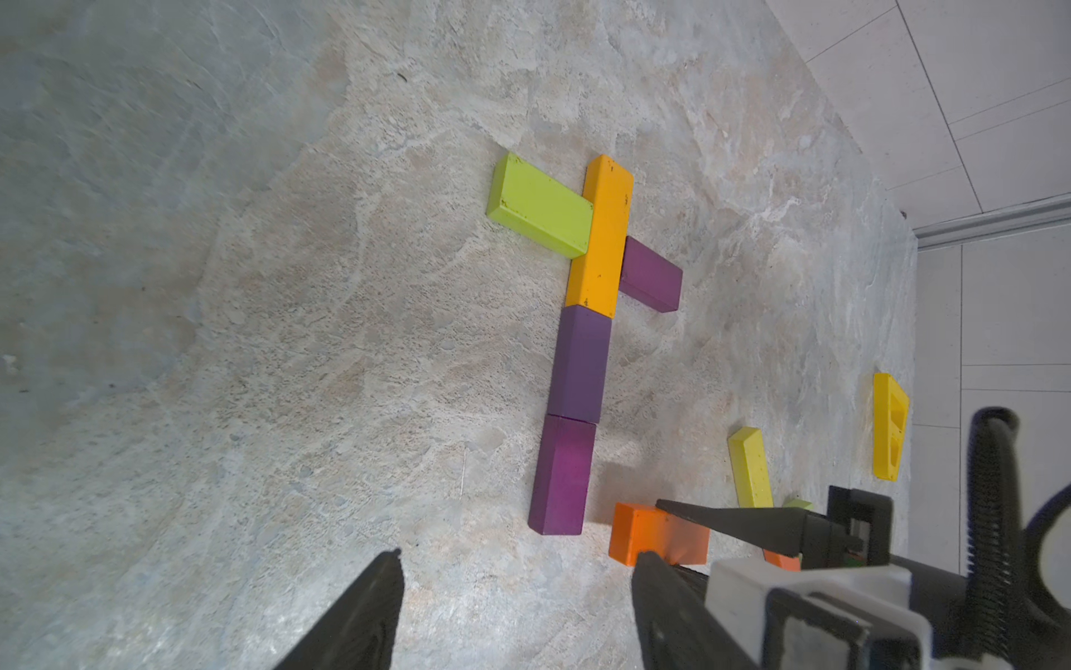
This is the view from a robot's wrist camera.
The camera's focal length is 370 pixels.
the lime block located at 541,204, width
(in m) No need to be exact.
It's about 0.03 metres across.

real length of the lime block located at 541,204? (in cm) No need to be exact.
Around 6 centimetres long.

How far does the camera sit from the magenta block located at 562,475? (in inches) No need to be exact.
Estimated at 8 inches.

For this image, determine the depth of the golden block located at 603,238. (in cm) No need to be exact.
The depth is 22 centimetres.

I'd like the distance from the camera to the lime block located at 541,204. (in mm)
Around 199 millimetres.

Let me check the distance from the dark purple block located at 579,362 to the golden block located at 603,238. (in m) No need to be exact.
I get 0.07 metres.

